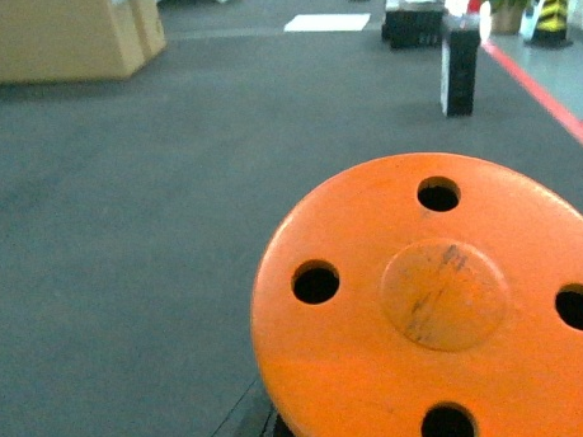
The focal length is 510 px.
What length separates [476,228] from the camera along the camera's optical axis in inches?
2.56

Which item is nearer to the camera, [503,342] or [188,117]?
[503,342]

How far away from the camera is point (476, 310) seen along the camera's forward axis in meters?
0.061

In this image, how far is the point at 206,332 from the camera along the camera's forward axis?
1.412 feet

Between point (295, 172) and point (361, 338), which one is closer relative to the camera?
point (361, 338)

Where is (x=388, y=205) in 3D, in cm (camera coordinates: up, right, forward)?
(0.2, 1.3, 6.8)

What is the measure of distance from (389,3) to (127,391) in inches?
39.32

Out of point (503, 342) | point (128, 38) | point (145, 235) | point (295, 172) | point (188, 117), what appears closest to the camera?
point (503, 342)

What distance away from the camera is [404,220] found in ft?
0.219

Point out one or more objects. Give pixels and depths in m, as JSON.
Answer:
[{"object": "round orange cap", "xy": [445, 329], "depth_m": 0.061}]

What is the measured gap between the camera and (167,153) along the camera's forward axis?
769mm

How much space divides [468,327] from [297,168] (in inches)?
24.97

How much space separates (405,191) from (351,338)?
0.021 meters

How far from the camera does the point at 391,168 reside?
0.235 ft

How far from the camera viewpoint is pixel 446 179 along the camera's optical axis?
7.0cm

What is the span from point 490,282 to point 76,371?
41.1 centimetres

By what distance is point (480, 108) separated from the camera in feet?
2.674

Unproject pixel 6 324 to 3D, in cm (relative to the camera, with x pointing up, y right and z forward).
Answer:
(-9.4, -24.8, 47.0)
